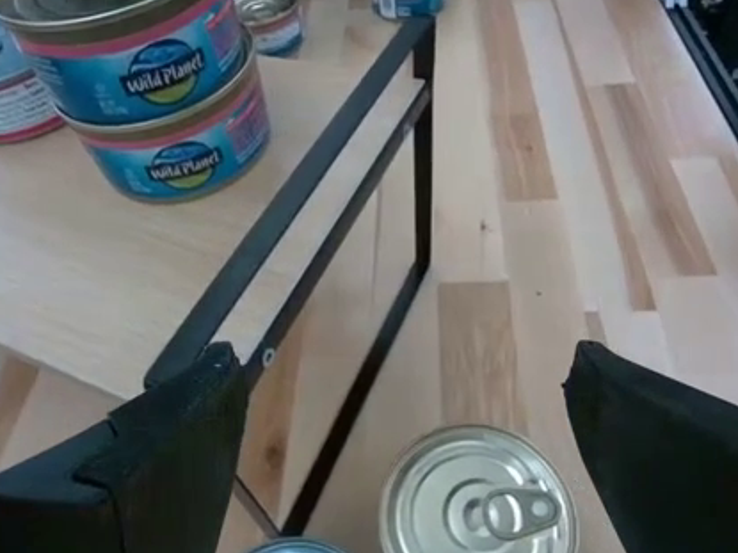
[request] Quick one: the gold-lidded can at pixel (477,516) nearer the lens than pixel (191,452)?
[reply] nope
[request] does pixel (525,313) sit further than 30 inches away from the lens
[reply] nope
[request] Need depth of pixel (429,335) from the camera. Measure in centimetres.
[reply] 36.7 centimetres
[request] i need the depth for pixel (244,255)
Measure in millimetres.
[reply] 177 millimetres
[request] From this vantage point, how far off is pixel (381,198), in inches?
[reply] 17.6 inches
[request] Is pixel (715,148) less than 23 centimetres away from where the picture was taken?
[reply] nope
